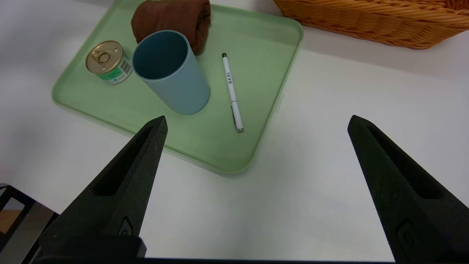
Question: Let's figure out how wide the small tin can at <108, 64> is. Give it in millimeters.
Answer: 62

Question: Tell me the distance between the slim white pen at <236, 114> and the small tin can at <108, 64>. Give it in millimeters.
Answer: 226

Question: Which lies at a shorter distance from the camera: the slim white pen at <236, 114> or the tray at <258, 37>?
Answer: slim white pen

